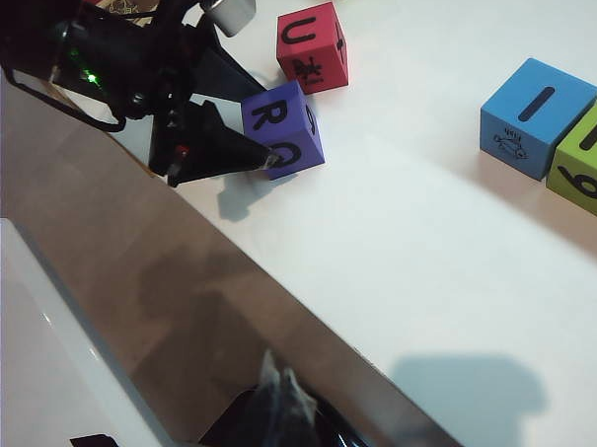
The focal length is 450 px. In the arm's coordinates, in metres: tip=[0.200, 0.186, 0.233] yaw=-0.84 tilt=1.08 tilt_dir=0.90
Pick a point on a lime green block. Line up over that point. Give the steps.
Lime green block: at (590, 170)
Spot straight below the gripper: (409, 434)
Error right in the picture ≈ 0.121 m
Error up in the picture ≈ 0.138 m
Picture right, in the arm's axes = (cos(yaw), sin(yaw)) = (cos(-0.84), sin(-0.84)) = (0.667, -0.745)
Picture up, in the arm's axes = (-sin(yaw), cos(yaw)) = (0.745, 0.667)
Move = error right × picture right + error up × picture up = 0.121 × (0.667, -0.745) + 0.138 × (0.745, 0.667) = (0.184, 0.002) m
New position = tip + move = (0.200, 0.186) + (0.184, 0.002) = (0.384, 0.188) m
Length of the move = √(0.184² + 0.002²) = 0.184 m
Lined up already (within 0.02 m)? 0.184 ≥ 0.02, so no
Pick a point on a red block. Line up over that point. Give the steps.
Red block: at (310, 37)
Spot straight below the gripper: (409, 434)
Error right in the picture ≈ -0.054 m
Error up in the picture ≈ 0.292 m
Picture right, in the arm's axes = (cos(yaw), sin(yaw)) = (cos(-0.84), sin(-0.84)) = (0.667, -0.745)
Picture up, in the arm's axes = (-sin(yaw), cos(yaw)) = (0.745, 0.667)
Move = error right × picture right + error up × picture up = -0.054 × (0.667, -0.745) + 0.292 × (0.745, 0.667) = (0.182, 0.235) m
New position = tip + move = (0.200, 0.186) + (0.182, 0.235) = (0.382, 0.421) m
Length of the move = √(0.182² + 0.235²) = 0.297 m
Lined up already (within 0.02 m)? 0.297 ≥ 0.02, so no
